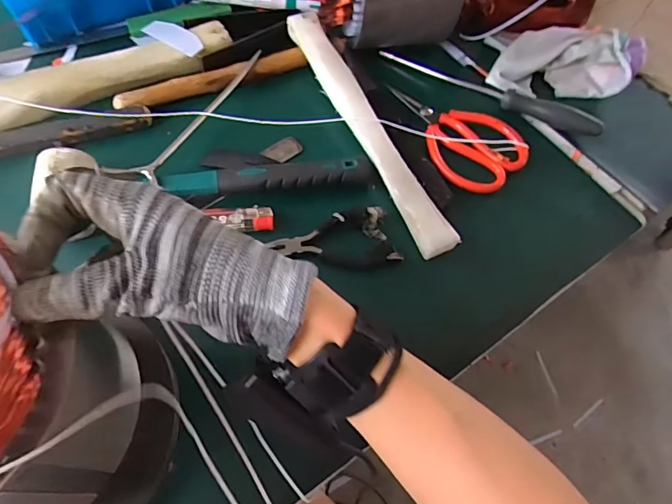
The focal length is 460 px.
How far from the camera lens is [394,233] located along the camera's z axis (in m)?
0.42

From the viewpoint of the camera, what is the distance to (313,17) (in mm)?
493

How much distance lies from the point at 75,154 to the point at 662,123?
2.022ft

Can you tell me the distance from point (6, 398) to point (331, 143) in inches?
13.53

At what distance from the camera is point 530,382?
114.4 cm

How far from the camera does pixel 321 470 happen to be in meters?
0.31

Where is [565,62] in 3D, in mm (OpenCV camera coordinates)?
(252, -208, 501)

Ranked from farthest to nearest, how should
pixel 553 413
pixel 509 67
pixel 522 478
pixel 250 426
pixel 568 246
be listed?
pixel 553 413, pixel 509 67, pixel 568 246, pixel 250 426, pixel 522 478

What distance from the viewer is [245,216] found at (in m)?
0.41

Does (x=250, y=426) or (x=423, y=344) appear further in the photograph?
(x=423, y=344)

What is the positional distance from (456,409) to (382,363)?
50 millimetres

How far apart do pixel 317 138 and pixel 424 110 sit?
0.379ft

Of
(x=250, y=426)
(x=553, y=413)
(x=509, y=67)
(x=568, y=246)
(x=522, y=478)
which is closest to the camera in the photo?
(x=522, y=478)

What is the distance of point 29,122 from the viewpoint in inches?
17.36

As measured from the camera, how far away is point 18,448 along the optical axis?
0.20 m

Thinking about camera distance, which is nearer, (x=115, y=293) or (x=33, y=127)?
(x=115, y=293)

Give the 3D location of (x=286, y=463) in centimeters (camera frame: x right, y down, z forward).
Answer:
(-3.3, 14.1, 30.3)

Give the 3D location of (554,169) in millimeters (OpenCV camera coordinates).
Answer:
(212, -80, 443)

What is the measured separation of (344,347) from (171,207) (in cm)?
11.0

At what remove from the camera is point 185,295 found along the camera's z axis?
0.693ft

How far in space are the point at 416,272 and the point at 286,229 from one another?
124mm

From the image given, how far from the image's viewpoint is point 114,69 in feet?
1.50

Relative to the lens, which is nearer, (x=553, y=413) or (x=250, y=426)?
(x=250, y=426)
